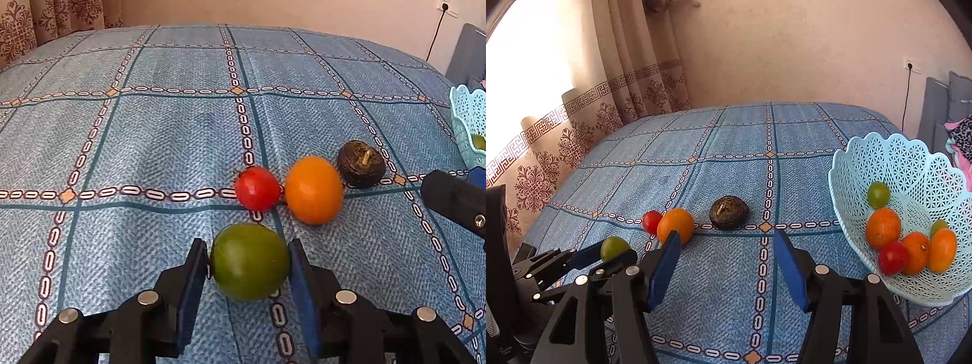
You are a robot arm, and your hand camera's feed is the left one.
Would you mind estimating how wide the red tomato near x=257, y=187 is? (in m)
It's about 0.027 m across.
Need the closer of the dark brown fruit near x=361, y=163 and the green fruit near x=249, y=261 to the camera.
The green fruit, by the look of it.
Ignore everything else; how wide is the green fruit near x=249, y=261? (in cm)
The green fruit near x=249, y=261: about 3.2 cm.
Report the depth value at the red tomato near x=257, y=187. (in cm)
Its depth is about 15.7 cm.
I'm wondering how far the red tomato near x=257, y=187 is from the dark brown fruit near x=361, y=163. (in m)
0.081 m
